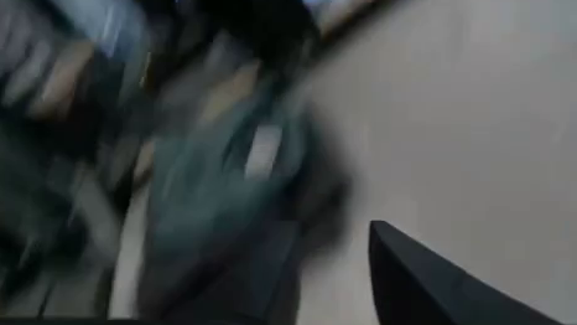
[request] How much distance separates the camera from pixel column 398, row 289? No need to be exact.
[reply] 0.08 meters
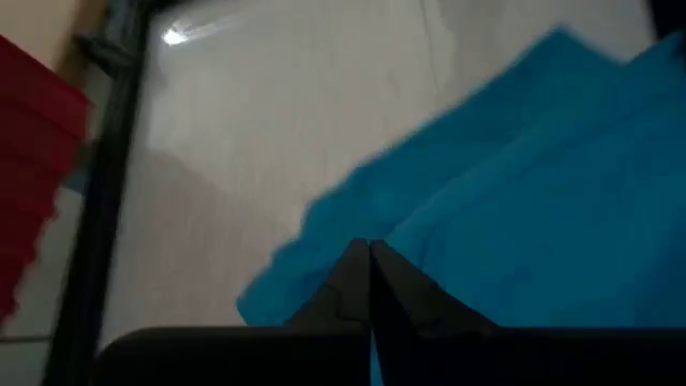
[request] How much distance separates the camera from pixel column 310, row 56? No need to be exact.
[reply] 0.29 meters
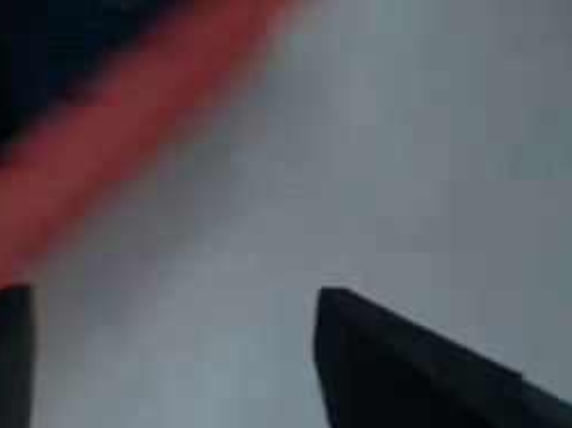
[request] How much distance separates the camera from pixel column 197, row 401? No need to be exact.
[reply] 0.39 meters
